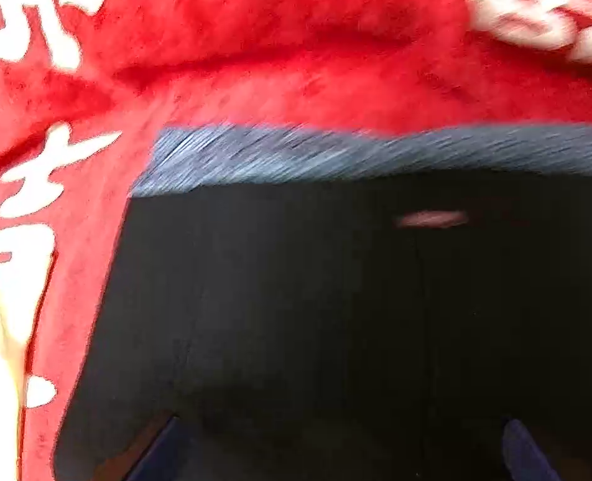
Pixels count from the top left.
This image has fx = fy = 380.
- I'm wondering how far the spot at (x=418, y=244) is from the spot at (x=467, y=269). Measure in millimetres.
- A straight line from the spot at (x=467, y=269) to the spot at (x=418, y=244) would be 22 millimeters long.
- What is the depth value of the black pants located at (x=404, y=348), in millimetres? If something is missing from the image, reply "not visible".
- The distance between the camera and the black pants located at (x=404, y=348) comes out to 132 millimeters.
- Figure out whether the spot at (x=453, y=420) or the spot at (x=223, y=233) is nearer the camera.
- Of the spot at (x=223, y=233) and the spot at (x=453, y=420), the camera is closer to the spot at (x=453, y=420).
